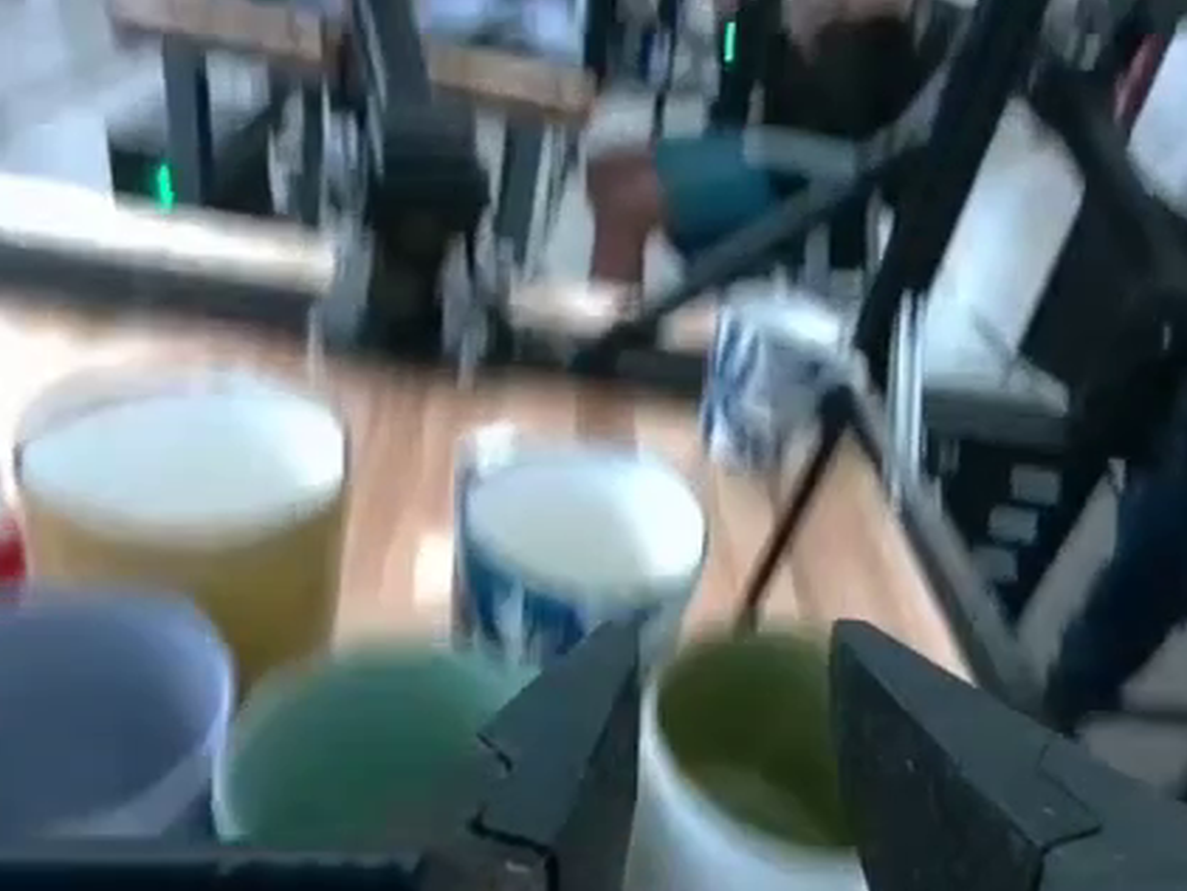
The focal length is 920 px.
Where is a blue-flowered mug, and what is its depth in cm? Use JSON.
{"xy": [579, 514], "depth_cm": 31.2}
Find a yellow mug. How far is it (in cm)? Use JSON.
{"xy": [179, 466], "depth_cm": 29.5}
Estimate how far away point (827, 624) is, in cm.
53.7
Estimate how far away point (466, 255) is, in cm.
66.6
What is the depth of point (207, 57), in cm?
156.1
